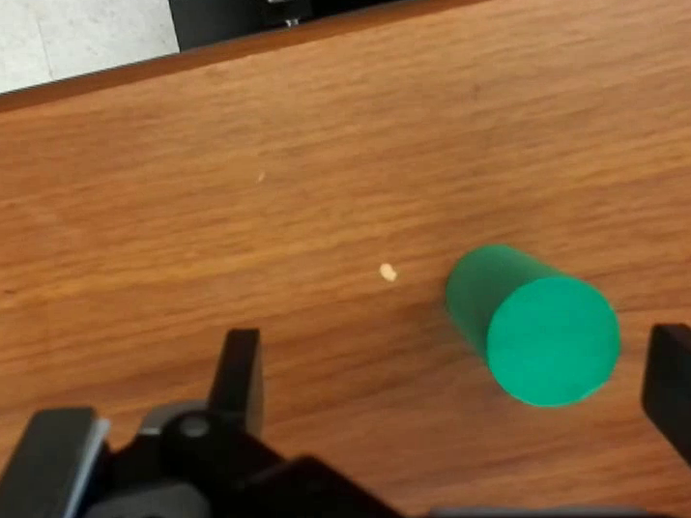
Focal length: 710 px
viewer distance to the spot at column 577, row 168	0.21 m
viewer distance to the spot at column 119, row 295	0.22 m
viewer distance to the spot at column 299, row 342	0.22 m
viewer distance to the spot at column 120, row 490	0.11 m
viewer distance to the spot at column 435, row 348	0.22 m
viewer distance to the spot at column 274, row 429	0.23 m
